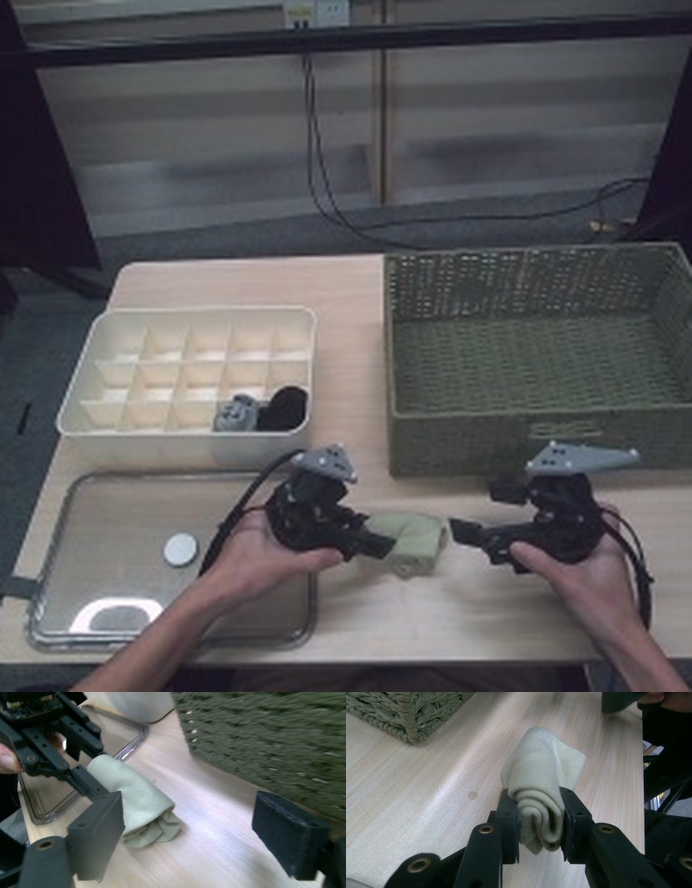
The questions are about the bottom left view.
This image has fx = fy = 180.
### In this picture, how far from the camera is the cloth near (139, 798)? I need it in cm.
14.3

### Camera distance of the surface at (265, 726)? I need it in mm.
111

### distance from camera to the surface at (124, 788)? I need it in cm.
14.6

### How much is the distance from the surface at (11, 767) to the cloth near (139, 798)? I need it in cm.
10.3

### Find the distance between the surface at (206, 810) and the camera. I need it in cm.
15.8

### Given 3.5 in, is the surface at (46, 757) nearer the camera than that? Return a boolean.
false

